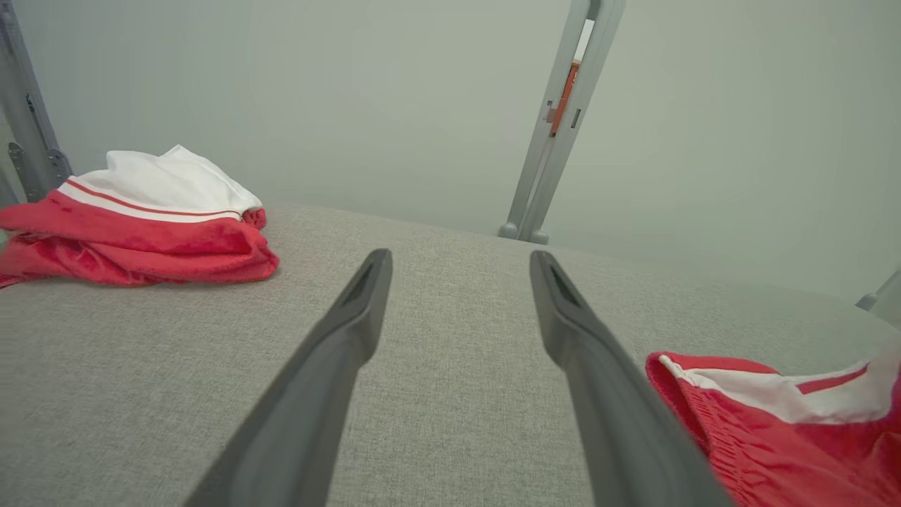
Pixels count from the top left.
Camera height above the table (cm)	21.2
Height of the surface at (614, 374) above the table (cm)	16.1
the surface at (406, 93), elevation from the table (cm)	9.4
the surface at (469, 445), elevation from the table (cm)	0.0
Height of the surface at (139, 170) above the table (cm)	6.2
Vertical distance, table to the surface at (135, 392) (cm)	0.0
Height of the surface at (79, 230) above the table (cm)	3.1
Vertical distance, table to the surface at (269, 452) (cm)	15.1
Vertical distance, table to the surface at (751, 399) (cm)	2.6
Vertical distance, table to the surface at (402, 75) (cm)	12.2
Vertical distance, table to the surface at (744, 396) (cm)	2.7
